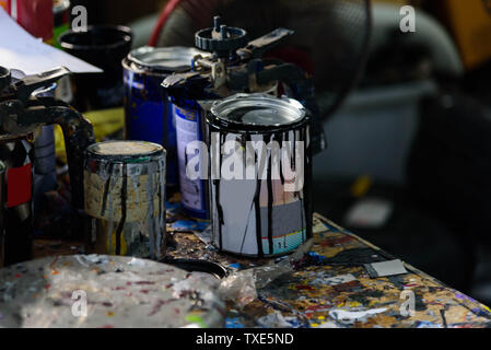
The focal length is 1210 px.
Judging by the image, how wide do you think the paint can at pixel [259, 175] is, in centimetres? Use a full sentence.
The breadth of the paint can at pixel [259, 175] is about 9.9 centimetres.
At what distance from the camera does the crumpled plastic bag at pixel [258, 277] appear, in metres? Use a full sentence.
The estimated depth of the crumpled plastic bag at pixel [258, 277] from the camera is 1.156 metres.
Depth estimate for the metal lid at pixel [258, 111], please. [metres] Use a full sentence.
The camera is separated from the metal lid at pixel [258, 111] by 1.204 metres.
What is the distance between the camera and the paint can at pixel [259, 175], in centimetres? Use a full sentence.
The paint can at pixel [259, 175] lies at roughly 115.3 centimetres from the camera.
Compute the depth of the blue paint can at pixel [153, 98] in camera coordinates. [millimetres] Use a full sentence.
In this image, the depth of the blue paint can at pixel [153, 98] is roughly 1308 millimetres.
